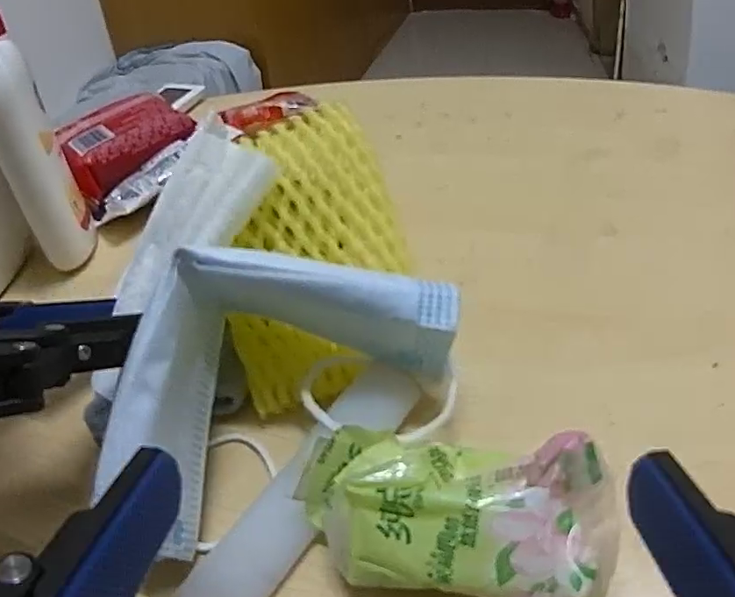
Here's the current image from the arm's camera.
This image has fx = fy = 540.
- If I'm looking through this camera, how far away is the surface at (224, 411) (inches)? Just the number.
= 7.6
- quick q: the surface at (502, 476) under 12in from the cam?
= yes
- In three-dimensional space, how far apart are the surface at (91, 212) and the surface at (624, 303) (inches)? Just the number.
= 12.7
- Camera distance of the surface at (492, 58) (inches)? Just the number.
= 104.0
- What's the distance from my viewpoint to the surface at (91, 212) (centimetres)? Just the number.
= 32.7
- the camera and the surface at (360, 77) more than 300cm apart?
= no
